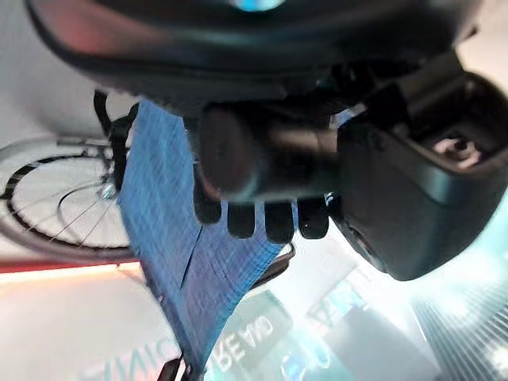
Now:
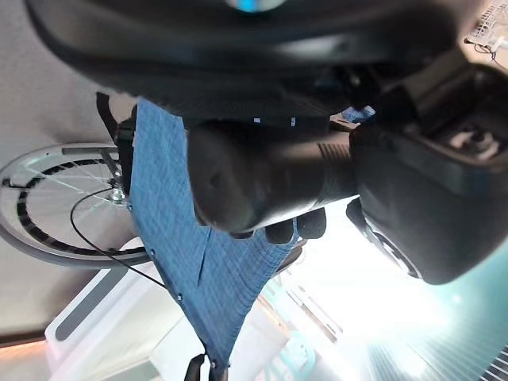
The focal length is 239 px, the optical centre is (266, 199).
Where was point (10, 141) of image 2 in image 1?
[2, 128]
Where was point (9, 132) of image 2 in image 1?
[2, 119]
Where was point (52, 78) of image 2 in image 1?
[51, 68]
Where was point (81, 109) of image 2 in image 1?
[77, 101]
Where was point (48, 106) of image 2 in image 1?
[44, 96]
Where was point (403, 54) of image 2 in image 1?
on the gripper
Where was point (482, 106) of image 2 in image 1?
on the gripper
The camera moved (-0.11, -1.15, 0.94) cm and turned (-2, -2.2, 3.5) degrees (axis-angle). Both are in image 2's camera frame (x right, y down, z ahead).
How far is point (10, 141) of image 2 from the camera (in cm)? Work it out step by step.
In image 1: (2, 128)
Lens distortion: too large to triangulate
Depth by eye ≈ 60.4 cm
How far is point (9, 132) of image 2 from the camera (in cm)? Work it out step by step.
In image 1: (2, 119)
Lens distortion: too large to triangulate
Depth by eye ≈ 59.0 cm
